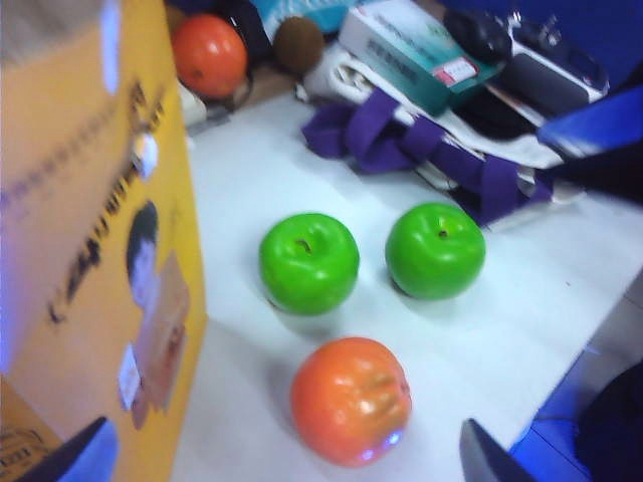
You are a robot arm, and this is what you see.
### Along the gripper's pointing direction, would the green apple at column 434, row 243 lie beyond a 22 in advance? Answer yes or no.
no

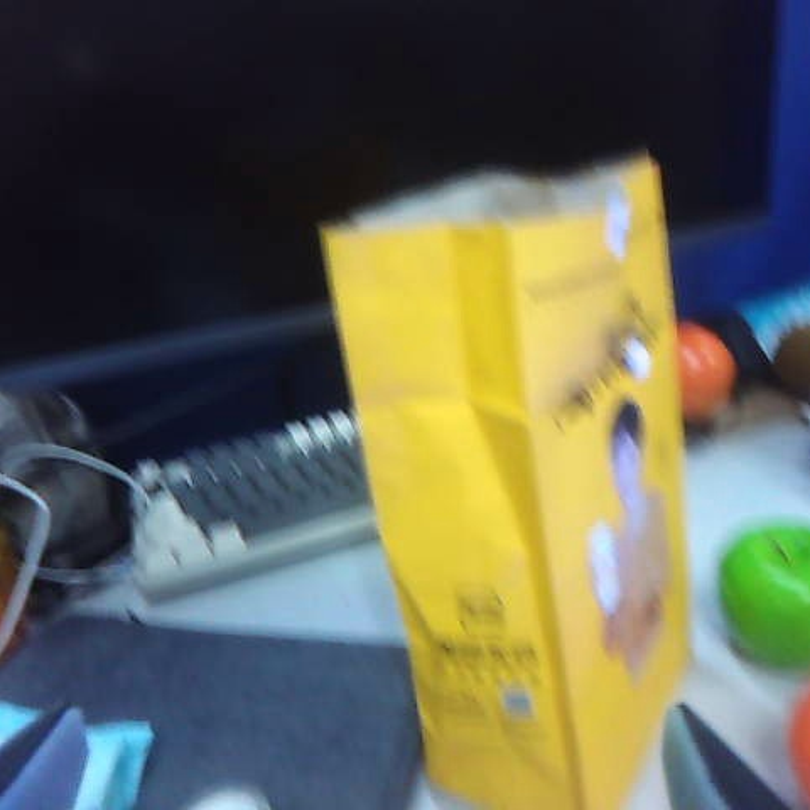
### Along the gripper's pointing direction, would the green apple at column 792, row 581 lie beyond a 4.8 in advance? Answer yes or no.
yes

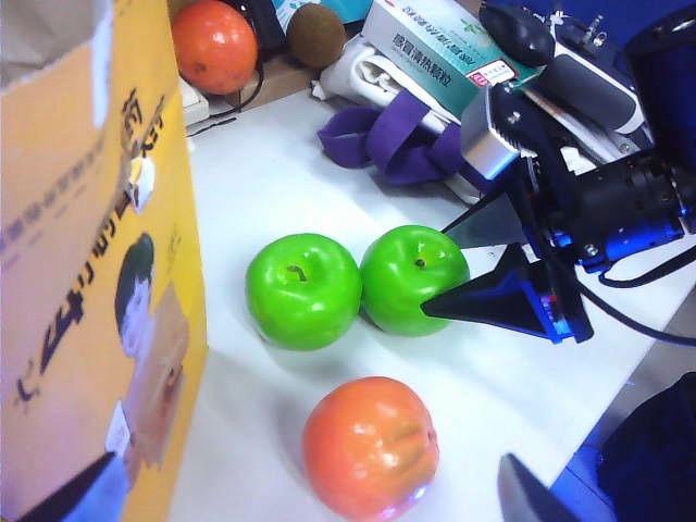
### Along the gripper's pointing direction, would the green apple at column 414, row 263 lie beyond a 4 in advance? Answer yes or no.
yes

